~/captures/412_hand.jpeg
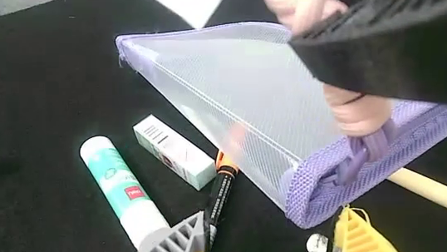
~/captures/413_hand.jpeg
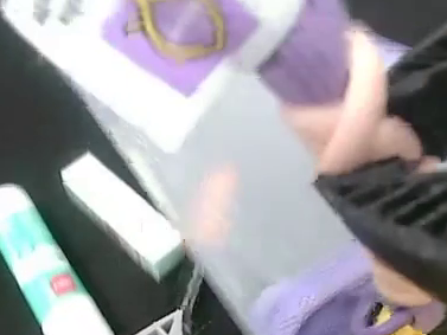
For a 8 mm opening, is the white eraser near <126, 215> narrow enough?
no
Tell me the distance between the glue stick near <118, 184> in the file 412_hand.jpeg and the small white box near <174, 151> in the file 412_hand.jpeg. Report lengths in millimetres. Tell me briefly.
Looks like 37 mm.
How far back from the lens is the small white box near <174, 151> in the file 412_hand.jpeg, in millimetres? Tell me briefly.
Maybe 226 mm.
